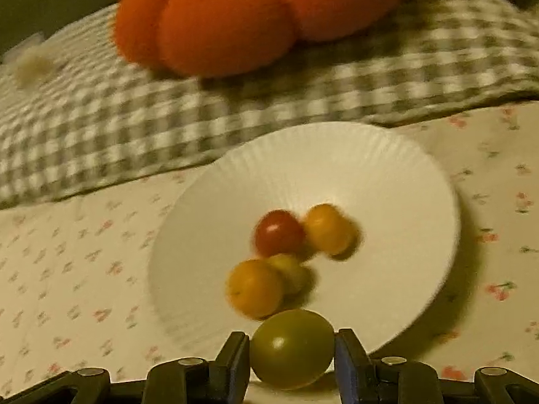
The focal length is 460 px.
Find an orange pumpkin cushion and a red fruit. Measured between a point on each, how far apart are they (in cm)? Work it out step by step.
Orange pumpkin cushion: at (206, 13), depth: about 35.7 cm
Red fruit: at (278, 232), depth: about 30.4 cm
Offset in the image plane: about 19.8 cm
Depth offset = 35.7 - 30.4 = 5.3 cm
Total distance = sqrt(offset in the image plane^2 + depth offset^2) = sqrt(19.8^2 + 5.3^2) = 20.5 cm
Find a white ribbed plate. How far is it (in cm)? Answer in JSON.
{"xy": [373, 174], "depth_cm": 32.3}
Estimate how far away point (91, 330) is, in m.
0.341
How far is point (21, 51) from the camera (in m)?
0.573
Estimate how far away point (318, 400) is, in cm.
25.3
